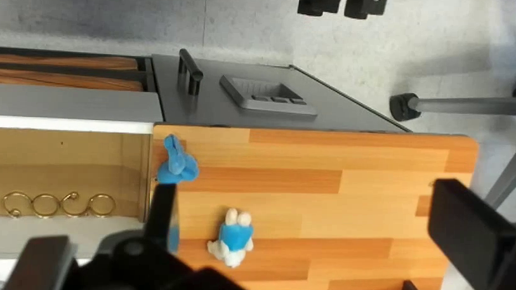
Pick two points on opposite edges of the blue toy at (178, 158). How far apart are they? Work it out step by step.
Real size ≈ 4.9 cm
Edge pixels: (178, 138), (178, 183)
Apparent size = 183 - 138 = 45 px
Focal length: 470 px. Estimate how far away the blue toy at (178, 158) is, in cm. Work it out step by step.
Distance = focal length * real size / apparent size = 470 * 4.9 / 45 = 51.2 cm
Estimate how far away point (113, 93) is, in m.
0.631
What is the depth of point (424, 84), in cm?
112.2
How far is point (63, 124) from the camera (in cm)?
51.9
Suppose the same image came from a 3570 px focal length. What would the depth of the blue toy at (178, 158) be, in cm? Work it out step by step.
Distance = focal length * real size / apparent size = 3570 * 4.9 / 45 = 388.7 cm
